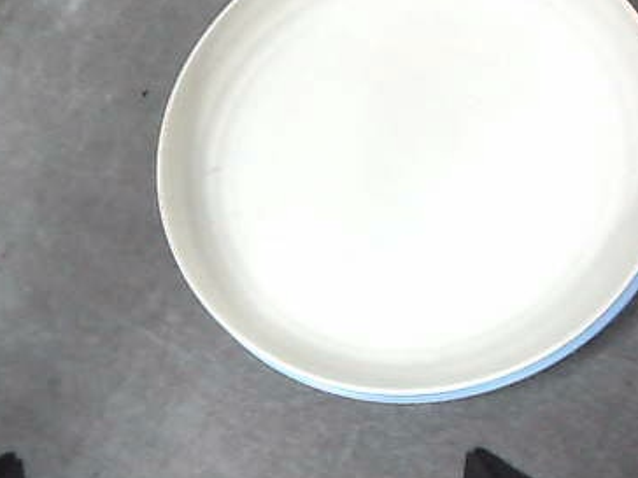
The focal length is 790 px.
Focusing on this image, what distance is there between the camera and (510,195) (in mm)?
334

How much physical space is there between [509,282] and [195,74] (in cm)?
17.7

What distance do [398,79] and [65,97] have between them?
0.575 ft

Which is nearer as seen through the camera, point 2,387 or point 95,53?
point 2,387

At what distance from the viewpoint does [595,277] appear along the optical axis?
306 mm

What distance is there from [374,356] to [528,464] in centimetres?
7.0

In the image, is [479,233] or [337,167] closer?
[479,233]

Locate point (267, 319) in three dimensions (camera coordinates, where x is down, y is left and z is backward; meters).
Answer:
(0.034, 0.022, -0.332)

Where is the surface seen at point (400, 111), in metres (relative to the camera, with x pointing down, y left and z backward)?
(-0.056, -0.035, -0.358)

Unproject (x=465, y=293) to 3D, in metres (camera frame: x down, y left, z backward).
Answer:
(0.022, -0.058, -0.324)

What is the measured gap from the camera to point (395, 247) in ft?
1.106

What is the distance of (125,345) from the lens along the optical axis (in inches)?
13.95

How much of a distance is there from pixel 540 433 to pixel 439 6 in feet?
0.629

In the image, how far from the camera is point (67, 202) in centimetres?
38.9

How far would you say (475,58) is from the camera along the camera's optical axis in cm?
35.9

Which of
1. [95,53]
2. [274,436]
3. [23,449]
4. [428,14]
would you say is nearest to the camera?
[274,436]

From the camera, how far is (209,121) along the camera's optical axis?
376 millimetres

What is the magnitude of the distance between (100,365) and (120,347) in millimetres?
12

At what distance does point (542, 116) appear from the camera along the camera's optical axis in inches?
13.52

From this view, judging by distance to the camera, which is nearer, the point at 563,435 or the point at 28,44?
the point at 563,435

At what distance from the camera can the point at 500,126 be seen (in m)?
0.346

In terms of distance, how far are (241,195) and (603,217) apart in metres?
0.150

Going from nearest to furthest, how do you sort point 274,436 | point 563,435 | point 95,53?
1. point 563,435
2. point 274,436
3. point 95,53
